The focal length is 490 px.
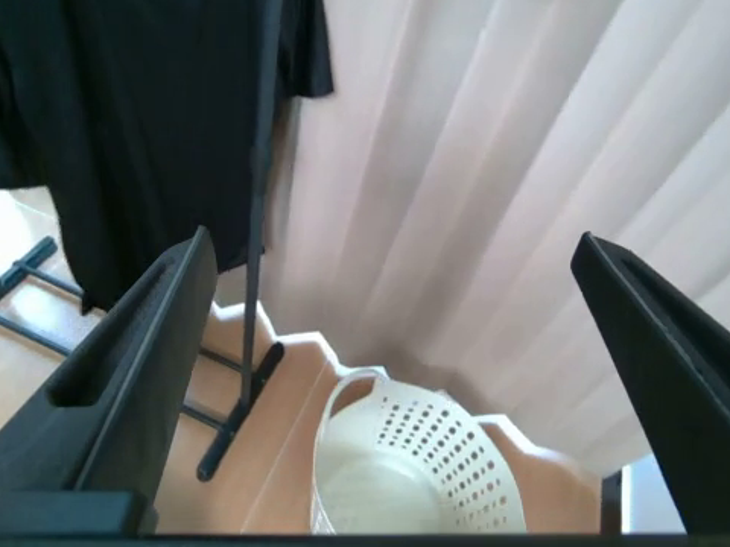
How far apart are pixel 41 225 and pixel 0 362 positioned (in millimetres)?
451

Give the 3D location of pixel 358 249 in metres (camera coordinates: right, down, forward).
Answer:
(-0.014, -0.052, 1.106)

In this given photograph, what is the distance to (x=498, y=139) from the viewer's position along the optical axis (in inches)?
32.12

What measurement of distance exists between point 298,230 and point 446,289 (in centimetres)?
36.0

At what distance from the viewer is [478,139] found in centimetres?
82.9

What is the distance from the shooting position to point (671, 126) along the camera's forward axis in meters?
0.71

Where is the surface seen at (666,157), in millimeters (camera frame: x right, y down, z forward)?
(456, -176, 740)

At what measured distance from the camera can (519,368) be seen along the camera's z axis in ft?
3.87

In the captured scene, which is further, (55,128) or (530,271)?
(530,271)

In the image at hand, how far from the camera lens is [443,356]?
4.115 feet

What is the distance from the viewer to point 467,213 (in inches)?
36.95

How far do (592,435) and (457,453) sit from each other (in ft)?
1.31

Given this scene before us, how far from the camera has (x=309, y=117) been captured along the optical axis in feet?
2.98

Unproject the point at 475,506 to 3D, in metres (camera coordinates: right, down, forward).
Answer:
(0.241, 0.509, 1.065)

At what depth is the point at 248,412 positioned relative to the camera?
123.5 centimetres

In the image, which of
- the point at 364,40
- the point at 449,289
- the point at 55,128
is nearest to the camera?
the point at 55,128

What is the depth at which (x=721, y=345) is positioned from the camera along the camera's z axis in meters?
0.11

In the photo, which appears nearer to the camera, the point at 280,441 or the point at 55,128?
the point at 55,128

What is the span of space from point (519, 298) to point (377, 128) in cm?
45.9

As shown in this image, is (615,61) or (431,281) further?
(431,281)

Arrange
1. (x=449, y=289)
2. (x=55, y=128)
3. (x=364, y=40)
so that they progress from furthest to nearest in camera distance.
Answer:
1. (x=449, y=289)
2. (x=364, y=40)
3. (x=55, y=128)

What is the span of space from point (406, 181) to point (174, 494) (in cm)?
84.5

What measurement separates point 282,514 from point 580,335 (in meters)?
0.77
